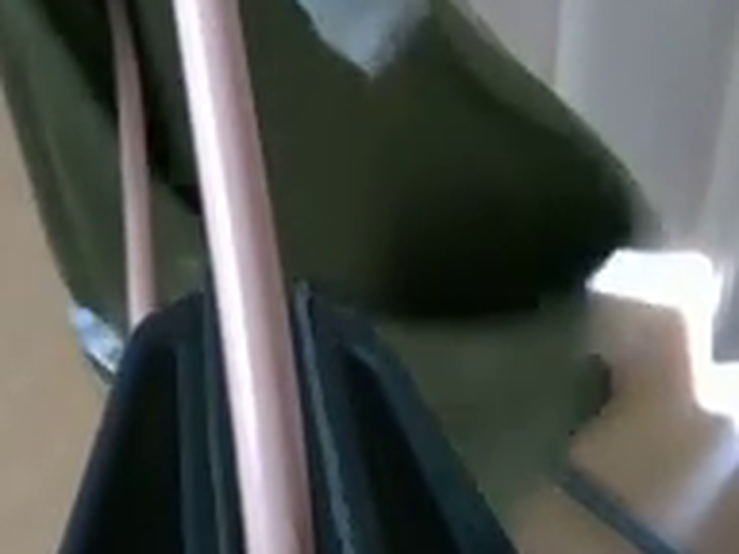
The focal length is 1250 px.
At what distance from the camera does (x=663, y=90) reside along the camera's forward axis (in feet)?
3.281

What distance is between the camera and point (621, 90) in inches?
40.24

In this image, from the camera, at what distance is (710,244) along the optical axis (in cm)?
111.8

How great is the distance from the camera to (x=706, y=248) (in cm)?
112.6

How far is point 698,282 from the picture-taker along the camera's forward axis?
115.1 centimetres

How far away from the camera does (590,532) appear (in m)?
1.080

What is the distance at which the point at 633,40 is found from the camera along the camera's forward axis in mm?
979
